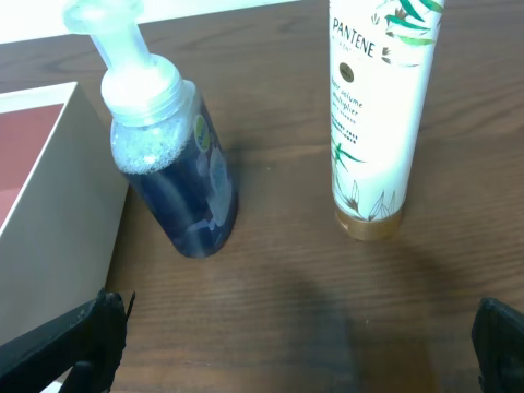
Measured left/right from the fingertips, the foam pump bottle sits 7.1 cm left.
The distance between the lens and the white Pantene tube is 13.8 cm.
The foam pump bottle sits 19.0 cm from the camera.
With respect to the gripper tips, the lateral displacement of the white Pantene tube is 3.3 cm right.
In the wrist camera image, pointing straight at the white Pantene tube requires the gripper to move up.
